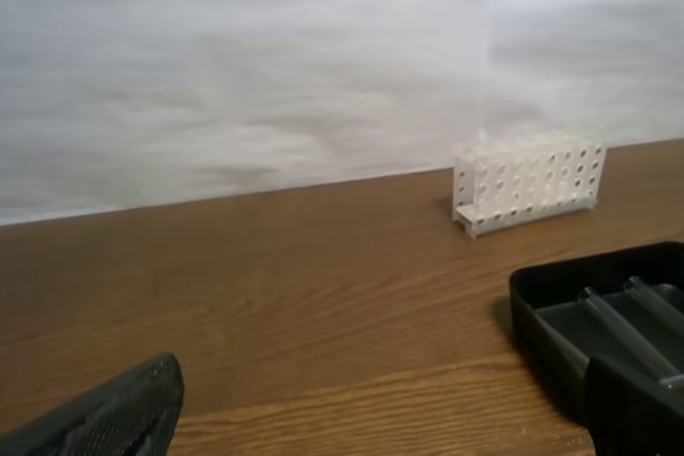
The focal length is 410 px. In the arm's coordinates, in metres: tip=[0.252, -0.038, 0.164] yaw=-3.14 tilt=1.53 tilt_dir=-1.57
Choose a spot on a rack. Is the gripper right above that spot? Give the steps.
Rack: at (530, 184)
Going straight down, the gripper lands: below the picture
Offset right in the picture ≈ 0.145 m
Offset up in the picture ≈ 0.389 m
Picture right, in the arm's axes = (cos(yaw), sin(yaw)) = (cos(-3.14), sin(-3.14)) = (-1.000, -0.002)
Picture up, in the arm's axes = (-sin(yaw), cos(yaw)) = (0.002, -1.000)
Move = offset right × picture right + offset up × picture up = 0.145 × (-1.000, -0.002) + 0.389 × (0.002, -1.000) = (-0.144, -0.389) m
Goal = tip + move = (0.252, -0.038) + (-0.144, -0.389) = (0.108, -0.427) m
Distance to move = √((-0.144)² + (-0.389)²) = 0.415 m
Lined up (within 0.02 m)? 0.415 ≥ 0.02, so no
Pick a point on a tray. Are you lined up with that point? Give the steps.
Tray: at (540, 285)
Going straight down, the gripper lands: below the picture
Offset right in the picture ≈ 0.115 m
Offset up in the picture ≈ 0.227 m
Picture right, in the arm's axes = (cos(yaw), sin(yaw)) = (cos(-3.14), sin(-3.14)) = (-1.000, -0.002)
Picture up, in the arm's axes = (-sin(yaw), cos(yaw)) = (0.002, -1.000)
Move = offset right × picture right + offset up × picture up = 0.115 × (-1.000, -0.002) + 0.227 × (0.002, -1.000) = (-0.115, -0.227) m
Goal = tip + move = (0.252, -0.038) + (-0.115, -0.227) = (0.137, -0.265) m
Distance to move = √((-0.115)² + (-0.227)²) = 0.254 m
Lined up (within 0.02 m)? 0.254 ≥ 0.02, so no
